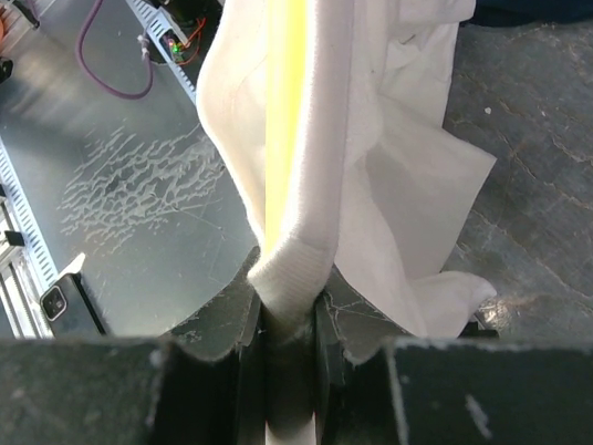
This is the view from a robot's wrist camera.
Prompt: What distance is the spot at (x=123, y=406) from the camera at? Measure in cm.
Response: 3.2

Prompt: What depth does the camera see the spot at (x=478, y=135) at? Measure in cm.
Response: 47.6

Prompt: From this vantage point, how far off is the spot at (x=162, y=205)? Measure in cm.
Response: 61.7

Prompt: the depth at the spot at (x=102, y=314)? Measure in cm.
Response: 62.9

